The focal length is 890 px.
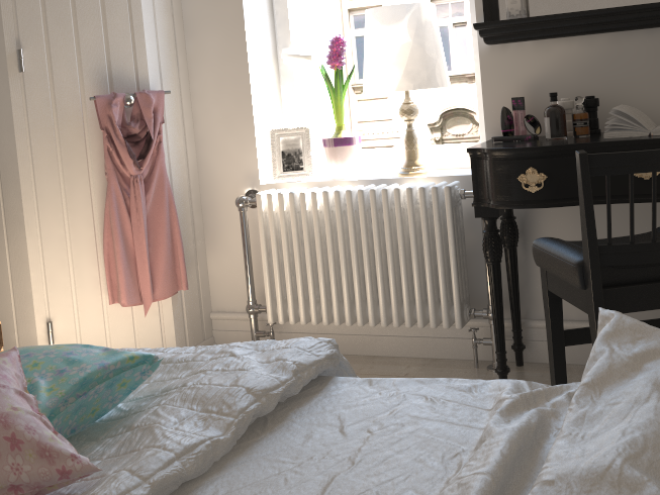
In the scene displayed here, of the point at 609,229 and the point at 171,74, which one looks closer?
the point at 609,229

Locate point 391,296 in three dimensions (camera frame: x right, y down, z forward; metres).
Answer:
(0.23, 0.18, 3.33)

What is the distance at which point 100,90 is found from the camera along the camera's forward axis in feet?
11.0

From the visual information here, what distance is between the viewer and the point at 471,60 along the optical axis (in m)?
3.44

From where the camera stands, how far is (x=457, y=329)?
135 inches

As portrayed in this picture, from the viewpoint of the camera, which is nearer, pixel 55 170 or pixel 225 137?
pixel 55 170

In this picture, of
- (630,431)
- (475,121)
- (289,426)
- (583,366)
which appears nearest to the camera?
(630,431)

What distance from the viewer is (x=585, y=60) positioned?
3.04 metres

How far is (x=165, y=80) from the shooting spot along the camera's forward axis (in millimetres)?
3524

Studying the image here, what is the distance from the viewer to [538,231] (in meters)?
3.23

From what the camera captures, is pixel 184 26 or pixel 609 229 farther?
pixel 184 26

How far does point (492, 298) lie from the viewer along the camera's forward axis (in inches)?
118

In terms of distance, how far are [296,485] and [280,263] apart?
2.19 metres

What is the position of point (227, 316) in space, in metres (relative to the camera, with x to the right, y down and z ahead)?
(-0.43, 0.29, 3.81)

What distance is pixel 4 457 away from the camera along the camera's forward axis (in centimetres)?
127

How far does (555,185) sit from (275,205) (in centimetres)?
116

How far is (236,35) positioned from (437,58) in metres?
0.84

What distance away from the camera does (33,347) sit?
166 cm

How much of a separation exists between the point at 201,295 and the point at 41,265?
0.69 m

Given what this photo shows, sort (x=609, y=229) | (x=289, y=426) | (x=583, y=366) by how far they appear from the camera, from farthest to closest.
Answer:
(x=583, y=366)
(x=609, y=229)
(x=289, y=426)

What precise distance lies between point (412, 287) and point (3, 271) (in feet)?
5.09

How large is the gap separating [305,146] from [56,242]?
1.04m

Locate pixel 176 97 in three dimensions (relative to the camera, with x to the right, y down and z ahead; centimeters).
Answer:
(-63, -61, 360)
